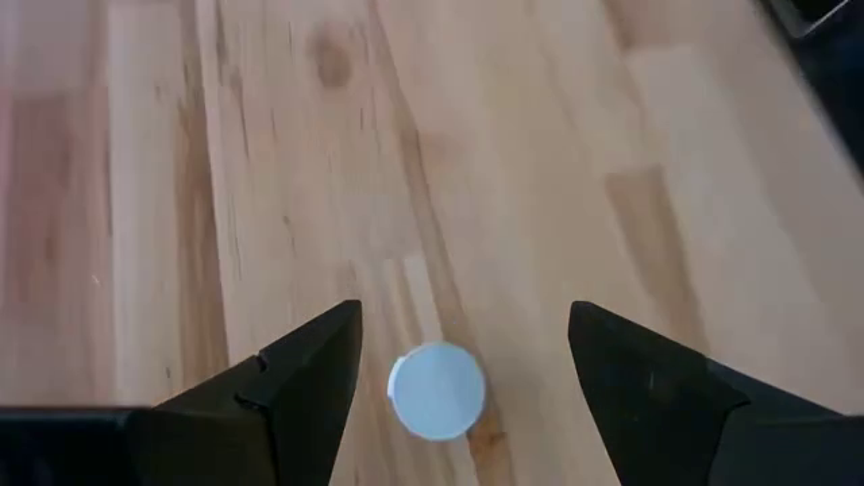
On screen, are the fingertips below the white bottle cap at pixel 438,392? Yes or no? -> no
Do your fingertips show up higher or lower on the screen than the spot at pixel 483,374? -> higher
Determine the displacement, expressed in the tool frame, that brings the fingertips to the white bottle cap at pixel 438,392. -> left by 0.4 inches, down by 1.0 inches and forward by 0.2 inches
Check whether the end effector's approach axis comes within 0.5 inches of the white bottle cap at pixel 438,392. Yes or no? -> no
